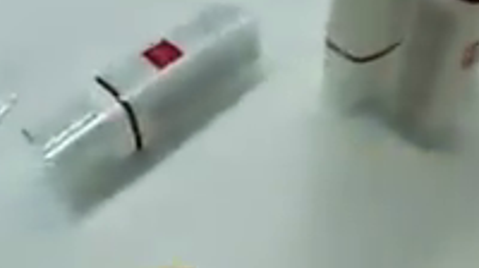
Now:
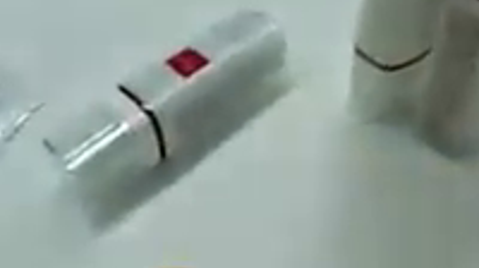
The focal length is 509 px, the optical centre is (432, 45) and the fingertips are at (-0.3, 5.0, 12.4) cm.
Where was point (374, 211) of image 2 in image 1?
[347, 200]
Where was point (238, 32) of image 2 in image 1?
[212, 25]
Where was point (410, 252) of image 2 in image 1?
[384, 241]
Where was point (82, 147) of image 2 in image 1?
[61, 136]
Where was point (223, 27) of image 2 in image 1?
[198, 20]
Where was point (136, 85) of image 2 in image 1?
[113, 77]
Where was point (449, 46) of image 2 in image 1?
[417, 38]
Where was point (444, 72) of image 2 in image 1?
[414, 64]
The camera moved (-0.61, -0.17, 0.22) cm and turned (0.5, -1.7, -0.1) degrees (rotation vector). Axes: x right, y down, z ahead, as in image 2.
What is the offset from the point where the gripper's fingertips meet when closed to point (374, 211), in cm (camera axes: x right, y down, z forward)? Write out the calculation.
Same point in image 1: (347, 200)
Lens distortion: too large to triangulate
Depth by eye ≈ 19.5 cm
Right of the camera ≈ -2.3 cm
Down from the camera ≈ 6.7 cm
From the fingertips = (right, down, depth) − fingertips = (-2.3, 6.7, 19.5) − (-0.3, 5.0, 12.4) = (-2.0, 1.7, 7.1) cm
Would closing now pinch that exact spot? no
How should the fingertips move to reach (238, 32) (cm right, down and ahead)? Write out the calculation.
Same point in image 1: (212, 25)
Lens distortion: too large to triangulate
Depth by eye ≈ 21.7 cm
Right of the camera ≈ -8.7 cm
Down from the camera ≈ -0.6 cm
From the fingertips = (right, down, depth) − fingertips = (-8.7, -0.6, 21.7) − (-0.3, 5.0, 12.4) = (-8.4, -5.6, 9.3) cm
Would closing now pinch that exact spot? no
